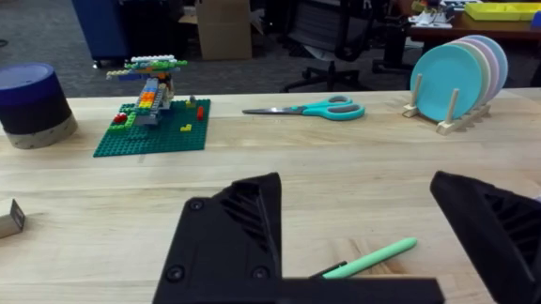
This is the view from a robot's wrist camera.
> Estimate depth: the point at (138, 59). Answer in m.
~0.545 m
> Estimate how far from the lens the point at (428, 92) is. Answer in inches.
~21.6 in
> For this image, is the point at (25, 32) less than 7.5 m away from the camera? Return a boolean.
True
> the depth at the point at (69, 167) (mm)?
~492 mm
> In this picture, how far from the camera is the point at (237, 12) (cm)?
~298.7 cm
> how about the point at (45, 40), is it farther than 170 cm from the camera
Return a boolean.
True
